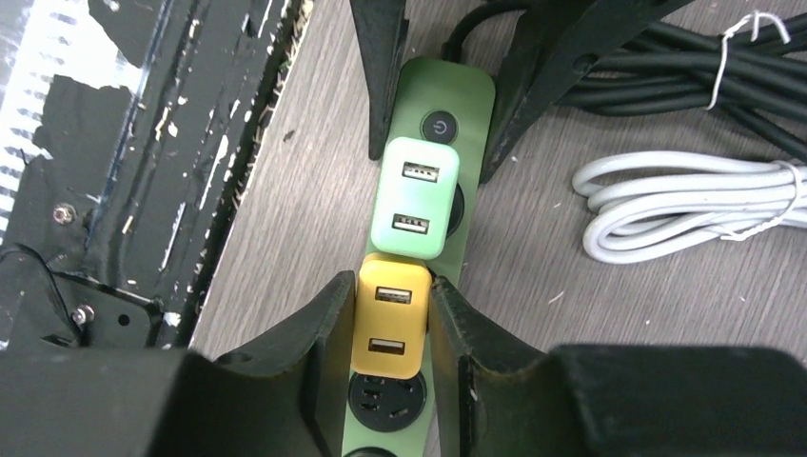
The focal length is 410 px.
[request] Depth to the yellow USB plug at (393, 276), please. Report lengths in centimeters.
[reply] about 14.1 cm
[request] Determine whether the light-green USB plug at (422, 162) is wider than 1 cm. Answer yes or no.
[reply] yes
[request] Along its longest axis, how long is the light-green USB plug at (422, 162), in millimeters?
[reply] about 40 mm
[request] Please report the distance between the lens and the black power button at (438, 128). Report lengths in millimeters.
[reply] about 185 mm
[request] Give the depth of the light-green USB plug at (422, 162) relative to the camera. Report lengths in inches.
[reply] about 5.5 in
